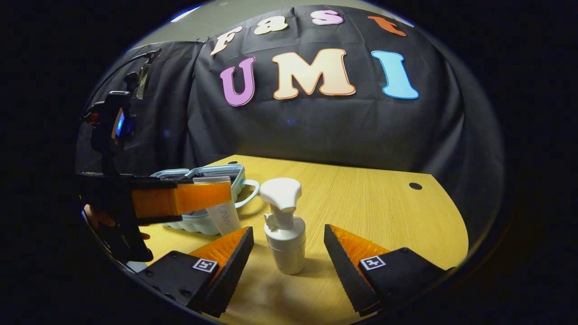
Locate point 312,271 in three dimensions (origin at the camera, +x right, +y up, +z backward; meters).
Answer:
(0.039, -0.198, -0.180)

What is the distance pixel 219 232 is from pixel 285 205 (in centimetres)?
25.7

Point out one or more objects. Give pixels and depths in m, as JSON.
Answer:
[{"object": "white pump bottle", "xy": [283, 237], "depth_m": 0.125}]

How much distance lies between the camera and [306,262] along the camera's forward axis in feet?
0.66

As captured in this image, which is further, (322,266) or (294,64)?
(294,64)

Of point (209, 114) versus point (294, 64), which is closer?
point (294, 64)

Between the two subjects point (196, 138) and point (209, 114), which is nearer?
point (209, 114)

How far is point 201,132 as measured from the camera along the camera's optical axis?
3.019 feet

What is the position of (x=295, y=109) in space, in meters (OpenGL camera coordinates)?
(0.028, 0.293, -0.595)

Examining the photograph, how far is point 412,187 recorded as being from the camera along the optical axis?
0.36 metres

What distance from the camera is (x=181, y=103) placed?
0.81 m

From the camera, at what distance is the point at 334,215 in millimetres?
320

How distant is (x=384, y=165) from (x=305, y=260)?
1.778ft

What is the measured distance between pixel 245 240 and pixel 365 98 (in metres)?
0.62

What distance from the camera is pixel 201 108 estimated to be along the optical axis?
83.4 cm

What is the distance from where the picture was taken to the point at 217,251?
0.09m

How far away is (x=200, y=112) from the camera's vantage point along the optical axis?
0.85 metres

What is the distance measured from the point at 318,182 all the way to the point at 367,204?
0.20 meters
